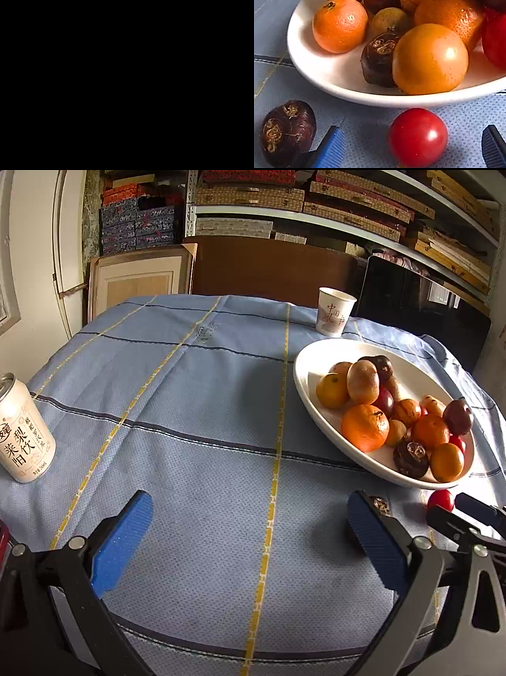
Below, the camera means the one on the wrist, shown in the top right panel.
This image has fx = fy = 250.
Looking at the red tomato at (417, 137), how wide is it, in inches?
1.2 inches

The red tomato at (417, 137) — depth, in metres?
0.115 metres

